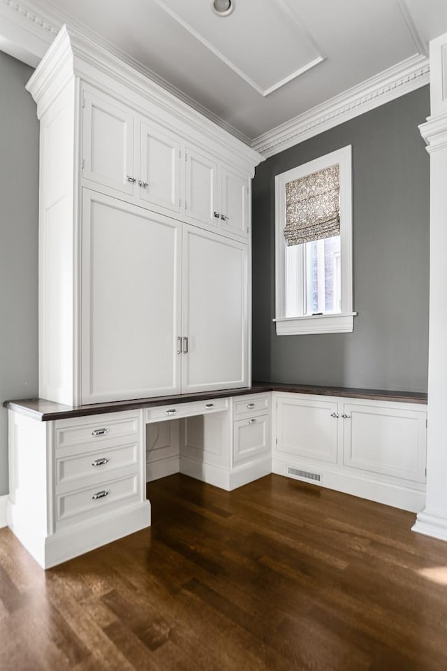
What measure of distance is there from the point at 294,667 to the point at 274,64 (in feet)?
12.2

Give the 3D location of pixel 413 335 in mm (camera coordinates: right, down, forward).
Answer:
(1475, -3, 2992)

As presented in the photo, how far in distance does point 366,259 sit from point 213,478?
87.6 inches

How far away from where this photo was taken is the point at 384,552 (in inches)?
83.3

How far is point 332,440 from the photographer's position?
3074 mm

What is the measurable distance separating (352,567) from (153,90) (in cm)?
311

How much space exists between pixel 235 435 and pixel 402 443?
1.23 m

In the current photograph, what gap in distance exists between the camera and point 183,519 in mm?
2514

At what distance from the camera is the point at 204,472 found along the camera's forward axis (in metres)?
3.21

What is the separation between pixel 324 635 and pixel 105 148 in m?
2.74

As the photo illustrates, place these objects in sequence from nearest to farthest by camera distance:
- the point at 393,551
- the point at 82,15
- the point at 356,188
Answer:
the point at 393,551 < the point at 82,15 < the point at 356,188

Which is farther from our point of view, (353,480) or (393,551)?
(353,480)

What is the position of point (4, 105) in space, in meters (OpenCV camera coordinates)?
(-1.42, -1.49, 2.51)

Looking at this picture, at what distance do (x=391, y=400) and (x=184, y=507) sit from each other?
5.38ft

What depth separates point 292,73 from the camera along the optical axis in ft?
10.4

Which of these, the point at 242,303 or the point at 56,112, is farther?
the point at 242,303

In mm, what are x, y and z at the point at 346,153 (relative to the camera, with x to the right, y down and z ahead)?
(1086, -1612, 3420)

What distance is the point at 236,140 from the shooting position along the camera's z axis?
10.6ft

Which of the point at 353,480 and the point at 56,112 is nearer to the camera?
the point at 56,112

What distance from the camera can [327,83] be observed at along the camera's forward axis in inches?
128

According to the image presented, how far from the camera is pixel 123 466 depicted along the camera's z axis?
2330 mm

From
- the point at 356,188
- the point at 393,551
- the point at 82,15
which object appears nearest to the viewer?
the point at 393,551

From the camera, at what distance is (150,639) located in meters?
1.47
